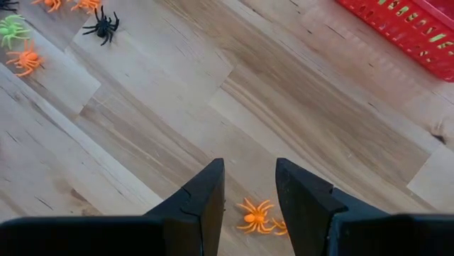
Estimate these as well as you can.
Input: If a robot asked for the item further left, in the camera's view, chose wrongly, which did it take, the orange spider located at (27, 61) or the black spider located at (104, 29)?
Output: the black spider
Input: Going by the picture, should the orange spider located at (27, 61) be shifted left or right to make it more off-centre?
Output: left
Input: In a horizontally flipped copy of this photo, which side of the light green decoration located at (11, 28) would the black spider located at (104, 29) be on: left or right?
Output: left
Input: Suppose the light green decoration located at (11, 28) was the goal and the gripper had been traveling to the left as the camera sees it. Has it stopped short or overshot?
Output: stopped short
